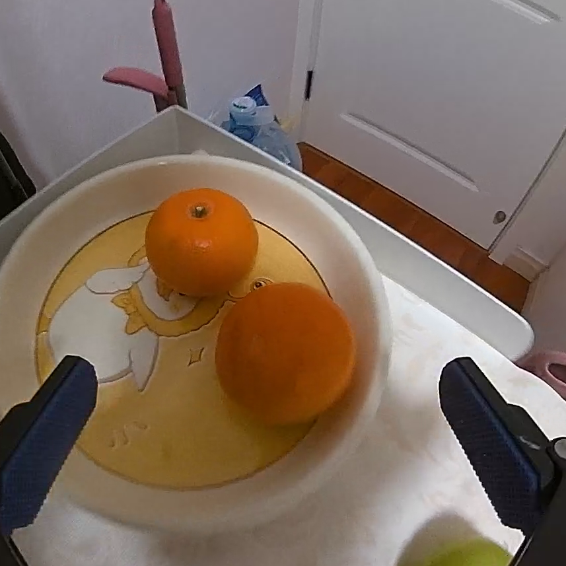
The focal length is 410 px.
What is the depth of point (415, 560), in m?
0.139
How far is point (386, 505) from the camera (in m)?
0.157
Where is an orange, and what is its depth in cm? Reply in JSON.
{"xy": [284, 354], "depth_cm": 15.1}
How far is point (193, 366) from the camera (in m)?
0.191
